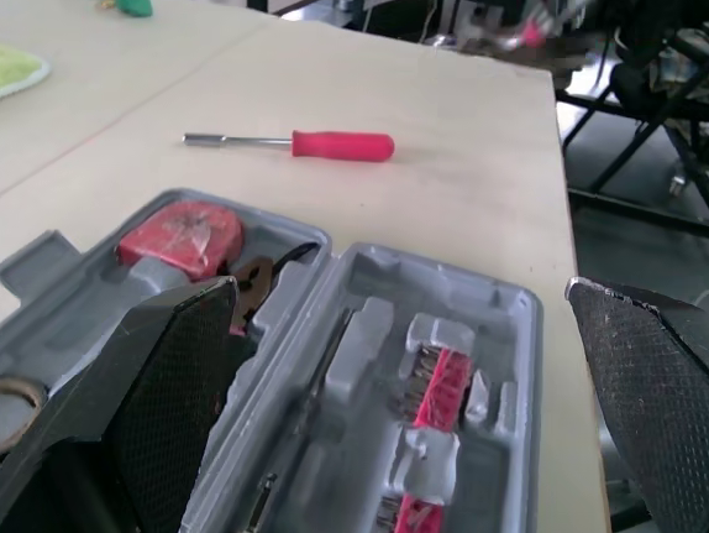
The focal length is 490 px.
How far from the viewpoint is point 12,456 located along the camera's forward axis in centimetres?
5.7

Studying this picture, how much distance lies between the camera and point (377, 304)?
25.3 cm

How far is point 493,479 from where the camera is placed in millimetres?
201

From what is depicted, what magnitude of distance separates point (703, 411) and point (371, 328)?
0.595 ft

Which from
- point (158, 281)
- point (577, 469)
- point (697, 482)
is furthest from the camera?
point (158, 281)

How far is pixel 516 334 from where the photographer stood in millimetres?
256

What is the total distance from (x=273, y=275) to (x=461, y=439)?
0.126 m

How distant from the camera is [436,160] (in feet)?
1.388

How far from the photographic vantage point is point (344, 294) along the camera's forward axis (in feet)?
0.856

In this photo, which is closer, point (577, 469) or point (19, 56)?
point (577, 469)

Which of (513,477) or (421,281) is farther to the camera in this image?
(421,281)

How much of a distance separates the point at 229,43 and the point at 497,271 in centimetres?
46.5

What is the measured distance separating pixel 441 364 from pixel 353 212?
0.155m

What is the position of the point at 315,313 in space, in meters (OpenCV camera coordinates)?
(-0.019, 0.022, 0.239)

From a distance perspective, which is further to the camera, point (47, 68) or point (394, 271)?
point (47, 68)

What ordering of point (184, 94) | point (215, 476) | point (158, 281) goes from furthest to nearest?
1. point (184, 94)
2. point (158, 281)
3. point (215, 476)

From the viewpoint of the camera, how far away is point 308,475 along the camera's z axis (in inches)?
7.56

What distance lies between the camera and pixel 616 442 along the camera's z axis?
8.3 centimetres

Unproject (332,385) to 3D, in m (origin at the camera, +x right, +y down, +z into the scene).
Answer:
(-0.009, 0.051, 0.216)

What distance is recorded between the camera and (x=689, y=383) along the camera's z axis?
66mm

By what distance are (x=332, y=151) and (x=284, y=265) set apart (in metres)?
0.150

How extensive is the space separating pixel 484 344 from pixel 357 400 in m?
0.075

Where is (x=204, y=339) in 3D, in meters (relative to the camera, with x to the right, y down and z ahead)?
(-0.026, 0.012, 0.085)
